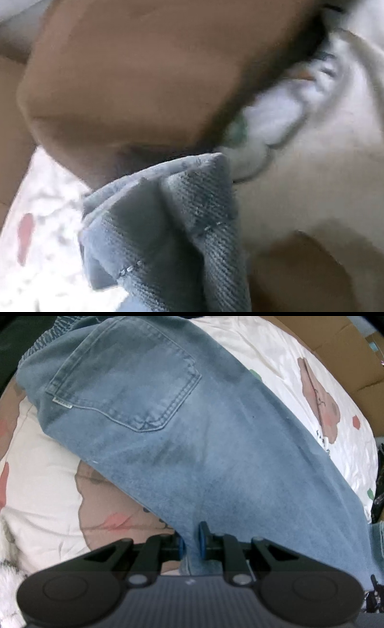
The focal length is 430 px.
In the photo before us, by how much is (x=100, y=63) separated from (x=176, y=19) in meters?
0.081

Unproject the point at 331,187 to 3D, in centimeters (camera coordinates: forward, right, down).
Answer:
(26.8, 8.9, 1.8)

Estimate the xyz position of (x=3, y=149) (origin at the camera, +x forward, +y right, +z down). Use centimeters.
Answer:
(61.7, -28.5, -2.3)

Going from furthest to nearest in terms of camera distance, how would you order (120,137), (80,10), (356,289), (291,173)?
(80,10)
(120,137)
(291,173)
(356,289)

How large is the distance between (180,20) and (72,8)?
16.4 cm

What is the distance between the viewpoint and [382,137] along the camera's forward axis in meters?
0.252

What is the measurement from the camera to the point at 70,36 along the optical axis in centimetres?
41.7

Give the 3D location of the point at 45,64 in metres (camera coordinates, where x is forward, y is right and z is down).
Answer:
(0.433, -0.152, -0.102)

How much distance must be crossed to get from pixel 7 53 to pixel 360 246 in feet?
1.804

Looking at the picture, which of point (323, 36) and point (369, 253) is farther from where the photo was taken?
point (323, 36)

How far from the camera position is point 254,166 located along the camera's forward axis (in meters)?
0.317

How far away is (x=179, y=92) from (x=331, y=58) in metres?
0.117

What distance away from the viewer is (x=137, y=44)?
1.193ft

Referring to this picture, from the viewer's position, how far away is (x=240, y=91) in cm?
31.4

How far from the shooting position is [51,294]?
46.7 centimetres

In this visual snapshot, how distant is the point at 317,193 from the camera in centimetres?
27.3

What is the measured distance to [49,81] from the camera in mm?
418

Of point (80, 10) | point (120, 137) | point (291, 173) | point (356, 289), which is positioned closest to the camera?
point (356, 289)

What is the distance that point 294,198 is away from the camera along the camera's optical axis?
11.21 inches

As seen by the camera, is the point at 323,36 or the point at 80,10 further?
the point at 80,10

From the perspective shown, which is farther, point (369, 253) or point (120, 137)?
point (120, 137)

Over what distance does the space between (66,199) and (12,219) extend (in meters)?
0.174

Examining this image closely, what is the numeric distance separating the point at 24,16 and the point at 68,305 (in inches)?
16.07
